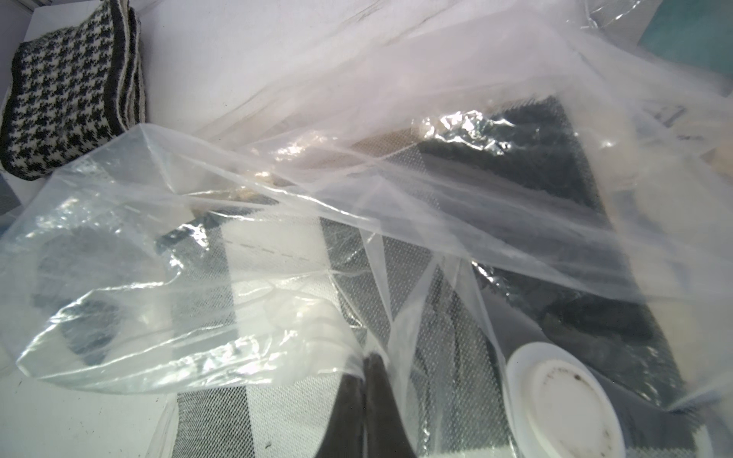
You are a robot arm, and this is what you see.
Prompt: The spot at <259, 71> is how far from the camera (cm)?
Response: 32.3 centimeters

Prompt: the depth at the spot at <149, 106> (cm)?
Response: 35.2 centimeters

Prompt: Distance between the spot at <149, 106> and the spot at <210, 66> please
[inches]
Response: 4.0 inches

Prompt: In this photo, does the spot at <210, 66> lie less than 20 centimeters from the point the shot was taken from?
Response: no

